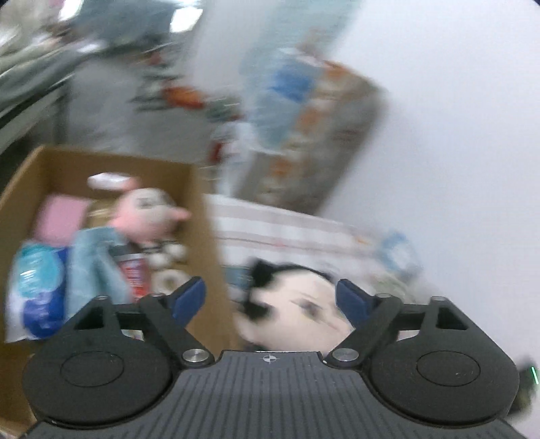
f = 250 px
How far apart, point to point, are the cardboard box near (202, 216) and the black-haired doll near (297, 310)? A rough figure will do.
0.17 meters

Between the cardboard box near (202, 216) and the black-haired doll near (297, 310), which is at greater depth?
the cardboard box

Give me the range from the camera to the pink plush near (148, 212). A rough figure will do.
0.32 meters

does the surface at (217, 259) sit further than 0.35 meters away from the lens
Yes or no?
no

